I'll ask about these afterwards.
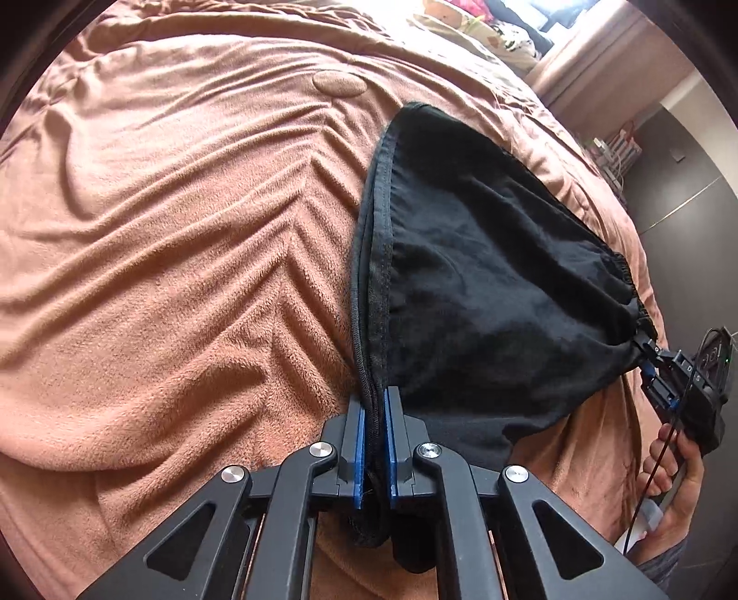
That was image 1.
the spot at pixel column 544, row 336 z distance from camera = 16.1 centimetres.
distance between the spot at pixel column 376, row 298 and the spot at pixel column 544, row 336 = 11.6 centimetres.
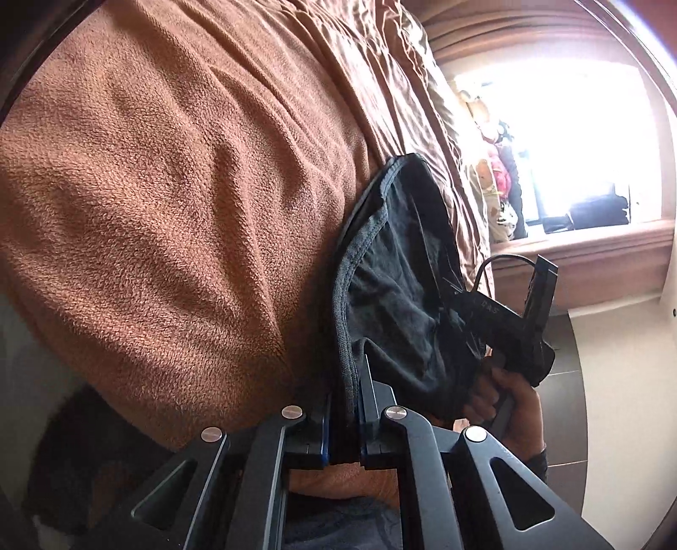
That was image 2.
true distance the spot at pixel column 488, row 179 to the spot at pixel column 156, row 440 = 184.9 centimetres.
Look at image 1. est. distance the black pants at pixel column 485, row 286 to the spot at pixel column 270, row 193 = 14.1 centimetres.
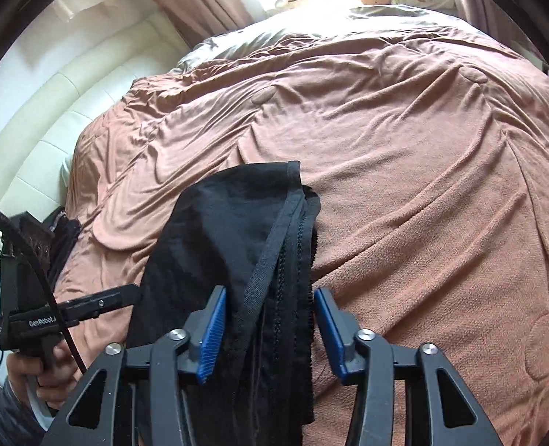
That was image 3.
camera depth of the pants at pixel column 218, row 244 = 14.8 centimetres.
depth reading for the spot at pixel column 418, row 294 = 12.0 centimetres.
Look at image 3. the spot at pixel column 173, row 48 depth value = 105.9 centimetres.
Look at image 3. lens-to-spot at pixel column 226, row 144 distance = 34.0 centimetres.
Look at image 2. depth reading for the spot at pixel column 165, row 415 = 6.5 centimetres.
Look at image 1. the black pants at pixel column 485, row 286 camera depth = 16.7 centimetres.
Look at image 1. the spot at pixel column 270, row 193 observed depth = 14.5 centimetres.
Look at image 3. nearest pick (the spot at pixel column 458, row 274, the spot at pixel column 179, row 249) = The spot at pixel column 458, row 274.
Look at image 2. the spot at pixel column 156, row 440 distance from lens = 6.1 centimetres.
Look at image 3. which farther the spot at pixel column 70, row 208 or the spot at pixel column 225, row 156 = The spot at pixel column 70, row 208.
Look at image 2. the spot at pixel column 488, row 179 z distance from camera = 137.9 centimetres.
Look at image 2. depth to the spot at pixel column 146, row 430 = 5.9 centimetres.
